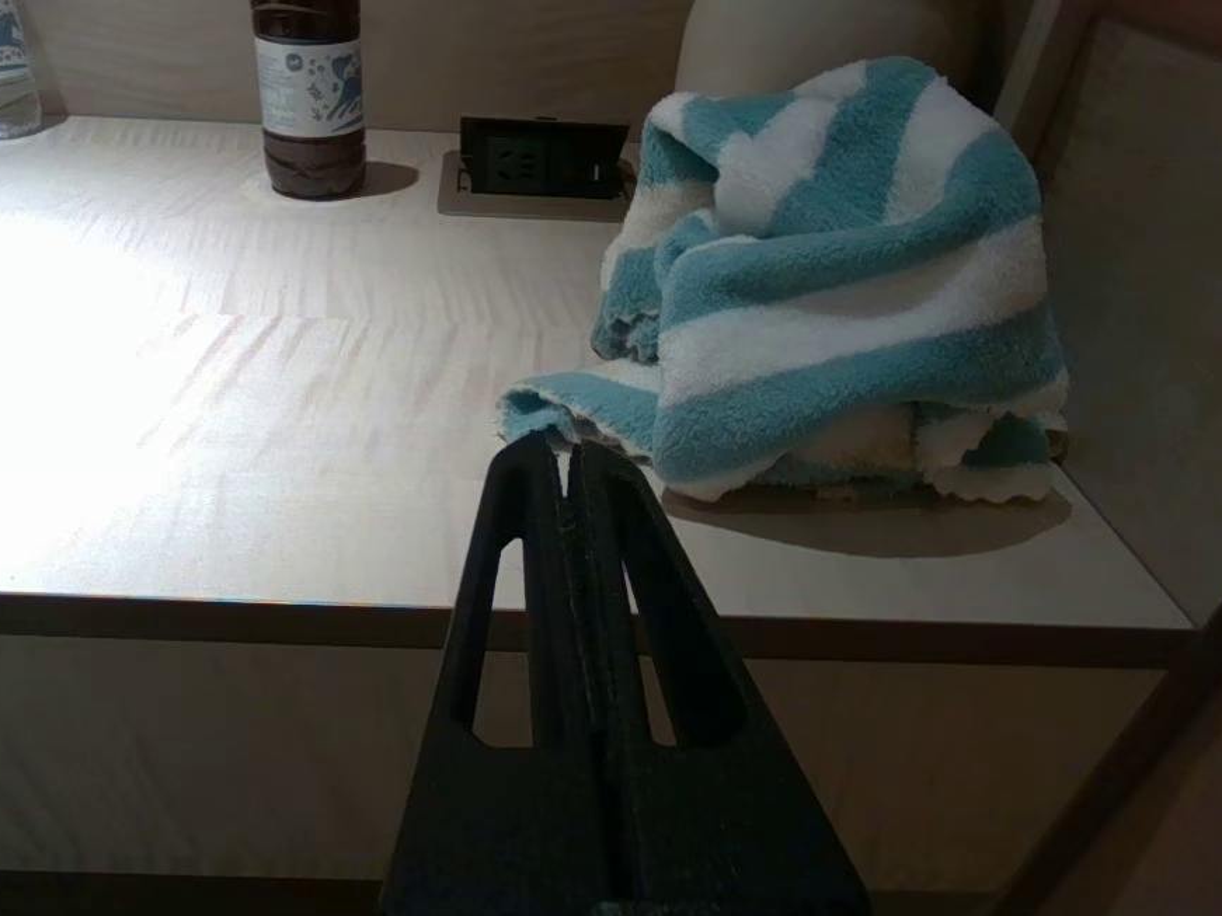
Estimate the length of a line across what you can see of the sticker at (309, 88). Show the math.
True size: about 6.0 cm
Opposite edges: (260, 88), (361, 88)
Size in pixels = 361 - 260 = 101 px
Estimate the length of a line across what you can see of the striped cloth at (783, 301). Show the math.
True size: about 15.3 cm
Opposite edges: (783, 483), (785, 93)
Size in pixels = sqrt((785 - 783)^2 + (483 - 93)^2) = 390 px
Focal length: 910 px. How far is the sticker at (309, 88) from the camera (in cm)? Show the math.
Distance = focal length * true size / size in pixels = 910 * 6.0 / 101 = 54.1 cm
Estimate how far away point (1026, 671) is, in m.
0.317
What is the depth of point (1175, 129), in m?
0.317
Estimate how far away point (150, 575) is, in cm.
30.0
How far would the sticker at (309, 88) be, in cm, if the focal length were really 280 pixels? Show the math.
Distance = focal length * true size / size in pixels = 280 * 6.0 / 101 = 16.6 cm
